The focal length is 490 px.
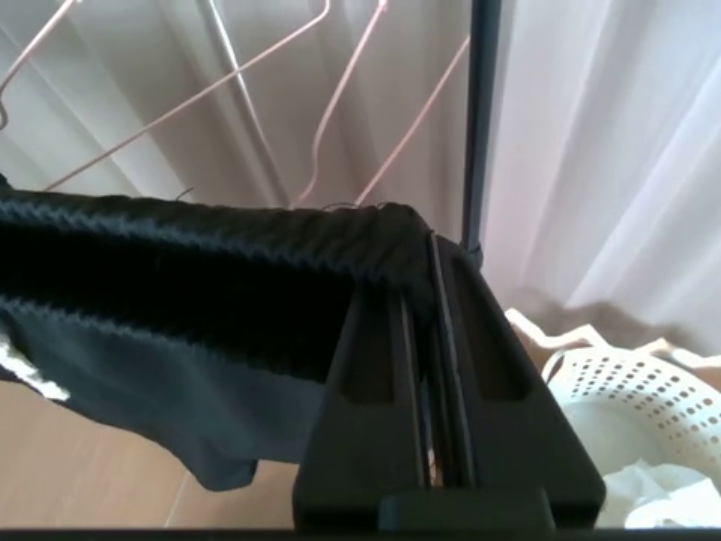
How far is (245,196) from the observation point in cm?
107.8

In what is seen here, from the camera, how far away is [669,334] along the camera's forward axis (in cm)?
118.0

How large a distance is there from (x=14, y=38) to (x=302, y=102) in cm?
49.9

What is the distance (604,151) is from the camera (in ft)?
2.38

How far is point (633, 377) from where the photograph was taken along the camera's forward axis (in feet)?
3.47

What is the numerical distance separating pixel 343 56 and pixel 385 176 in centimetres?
26.0

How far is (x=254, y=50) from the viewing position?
0.71 metres

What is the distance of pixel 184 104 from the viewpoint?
87.5 cm

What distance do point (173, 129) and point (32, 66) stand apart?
0.25 m

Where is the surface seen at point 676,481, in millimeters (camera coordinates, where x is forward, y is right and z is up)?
(863, 580, -387)

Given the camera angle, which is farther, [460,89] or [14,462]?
[14,462]

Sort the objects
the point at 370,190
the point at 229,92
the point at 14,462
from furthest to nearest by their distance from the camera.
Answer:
the point at 14,462 > the point at 370,190 > the point at 229,92

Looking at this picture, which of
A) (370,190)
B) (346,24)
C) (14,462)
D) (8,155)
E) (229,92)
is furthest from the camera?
(14,462)

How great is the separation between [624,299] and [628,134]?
1.764 ft

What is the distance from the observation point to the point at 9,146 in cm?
113.3

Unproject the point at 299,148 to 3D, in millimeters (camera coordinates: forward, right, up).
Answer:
(883, -108, 220)

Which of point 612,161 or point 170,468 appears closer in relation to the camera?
point 612,161

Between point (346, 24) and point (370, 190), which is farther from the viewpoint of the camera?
point (370, 190)

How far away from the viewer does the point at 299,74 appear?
745 mm

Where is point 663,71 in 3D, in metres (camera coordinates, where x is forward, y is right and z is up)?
(0.583, 0.374, 0.246)

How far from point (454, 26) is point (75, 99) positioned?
73.1 centimetres

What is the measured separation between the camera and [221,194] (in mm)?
1106

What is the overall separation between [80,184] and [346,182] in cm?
71.3
